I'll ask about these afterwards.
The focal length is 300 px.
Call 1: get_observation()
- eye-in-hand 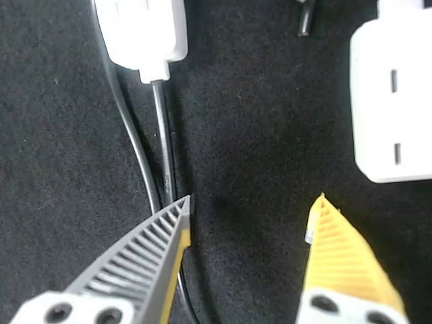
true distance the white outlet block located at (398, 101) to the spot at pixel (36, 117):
15.1 centimetres
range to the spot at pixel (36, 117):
14.6 centimetres
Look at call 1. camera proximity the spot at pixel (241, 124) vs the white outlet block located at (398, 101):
The white outlet block located at (398, 101)
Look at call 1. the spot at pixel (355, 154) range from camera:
11.2 centimetres
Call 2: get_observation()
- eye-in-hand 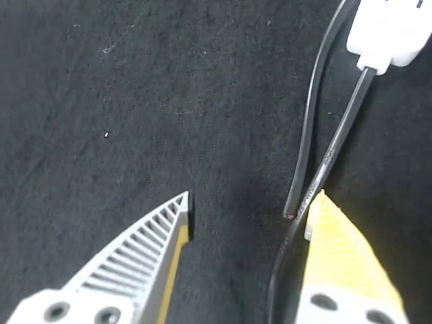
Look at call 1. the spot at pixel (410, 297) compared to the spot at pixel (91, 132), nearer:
The spot at pixel (410, 297)
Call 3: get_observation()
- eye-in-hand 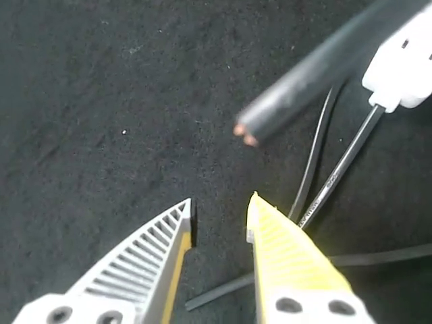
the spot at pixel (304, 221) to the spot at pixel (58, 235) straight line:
13.2 centimetres
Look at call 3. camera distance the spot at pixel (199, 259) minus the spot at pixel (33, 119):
-3.5 centimetres
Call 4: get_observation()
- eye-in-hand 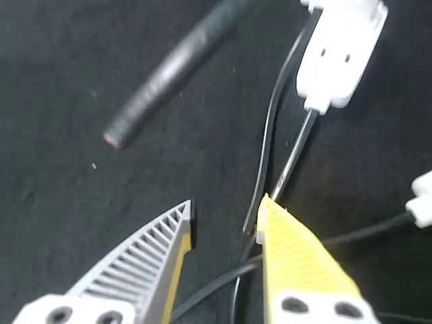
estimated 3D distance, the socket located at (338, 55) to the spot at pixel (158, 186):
11.5 centimetres
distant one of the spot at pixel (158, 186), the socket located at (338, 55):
The spot at pixel (158, 186)
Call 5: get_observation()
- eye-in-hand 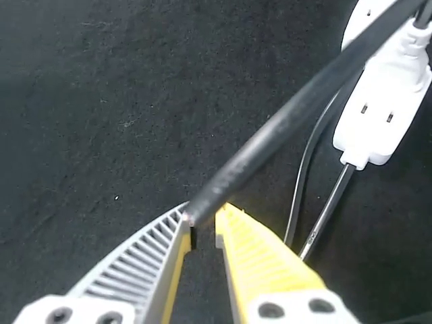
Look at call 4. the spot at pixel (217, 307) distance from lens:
15.2 centimetres
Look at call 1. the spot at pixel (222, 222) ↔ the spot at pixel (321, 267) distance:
4.7 centimetres
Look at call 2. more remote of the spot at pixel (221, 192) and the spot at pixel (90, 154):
The spot at pixel (90, 154)
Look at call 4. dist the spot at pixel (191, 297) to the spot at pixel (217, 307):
1.4 centimetres
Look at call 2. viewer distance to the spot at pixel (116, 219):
15.6 centimetres
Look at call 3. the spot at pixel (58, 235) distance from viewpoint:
17.0 centimetres
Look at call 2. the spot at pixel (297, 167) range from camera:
13.4 centimetres
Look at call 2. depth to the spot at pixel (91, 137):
16.9 centimetres
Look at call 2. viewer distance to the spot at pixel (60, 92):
18.0 centimetres
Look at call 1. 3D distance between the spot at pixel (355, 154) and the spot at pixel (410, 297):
5.8 centimetres
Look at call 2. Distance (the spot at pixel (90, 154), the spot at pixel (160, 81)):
5.5 centimetres
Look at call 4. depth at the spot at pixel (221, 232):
16.0 centimetres
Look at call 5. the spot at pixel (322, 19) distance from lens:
19.1 centimetres
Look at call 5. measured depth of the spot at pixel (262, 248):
10.0 centimetres
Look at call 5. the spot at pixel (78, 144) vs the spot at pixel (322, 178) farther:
The spot at pixel (78, 144)
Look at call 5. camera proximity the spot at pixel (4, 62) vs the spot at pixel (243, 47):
The spot at pixel (243, 47)
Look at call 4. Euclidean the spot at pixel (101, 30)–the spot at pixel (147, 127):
8.3 centimetres
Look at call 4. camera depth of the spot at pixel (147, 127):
18.5 centimetres
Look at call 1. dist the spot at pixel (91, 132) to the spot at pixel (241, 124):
6.9 centimetres
